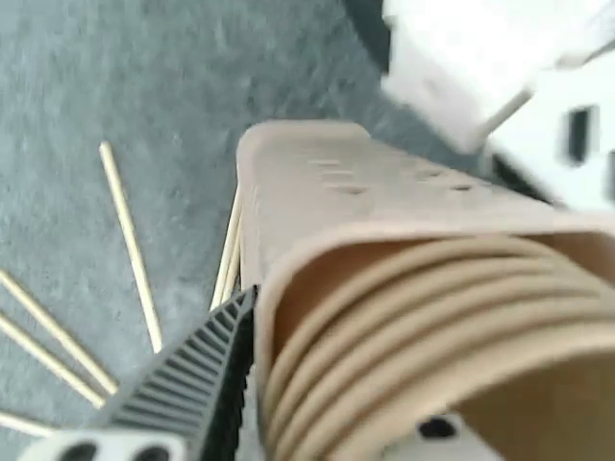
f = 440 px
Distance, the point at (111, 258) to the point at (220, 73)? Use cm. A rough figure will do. 13 centimetres
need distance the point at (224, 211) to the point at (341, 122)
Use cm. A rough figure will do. 9 centimetres
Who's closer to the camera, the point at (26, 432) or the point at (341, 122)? The point at (341, 122)
